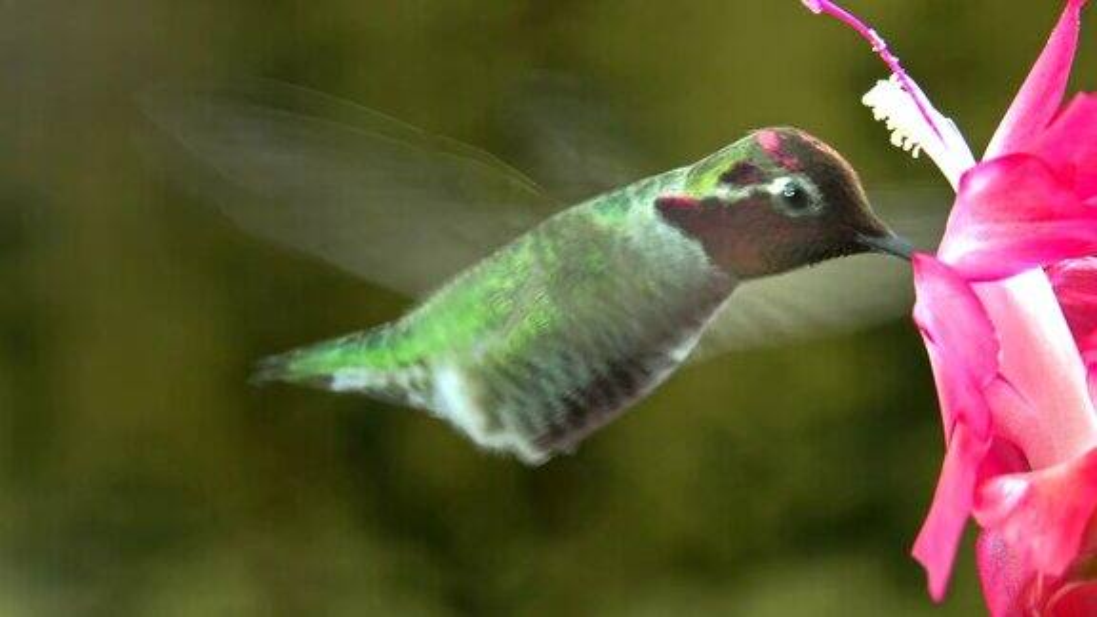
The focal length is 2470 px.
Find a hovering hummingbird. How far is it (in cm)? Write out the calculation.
Pixel: (536, 284)
Opposite edges: (227, 210), (907, 256)
Size in pixels = sqrt((907 - 227)^2 + (256 - 210)^2) = 682 px
Real size ≈ 9.0 cm
Distance from the camera = focal length * real size / size in pixels = 2470 * 9.0 / 682 = 32.6 cm
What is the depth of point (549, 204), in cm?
33.2
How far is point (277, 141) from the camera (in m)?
0.325
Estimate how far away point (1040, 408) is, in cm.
29.9
